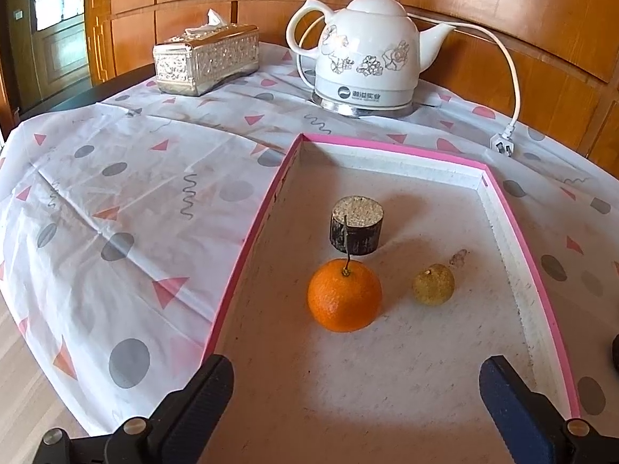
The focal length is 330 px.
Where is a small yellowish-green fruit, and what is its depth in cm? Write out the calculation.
Location: (433, 284)
Edges: (411, 285), (455, 285)
Size in the image = 455 - 411 = 44 px
Real size ≈ 2.7 cm
Depth = focal length · real size / size in the image = 330 · 2.7 / 44 = 20.3 cm
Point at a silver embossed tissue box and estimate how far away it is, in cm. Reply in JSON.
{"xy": [205, 57], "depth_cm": 40.1}
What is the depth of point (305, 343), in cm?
17.5
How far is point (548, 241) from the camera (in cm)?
27.8
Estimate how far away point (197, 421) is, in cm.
7.9
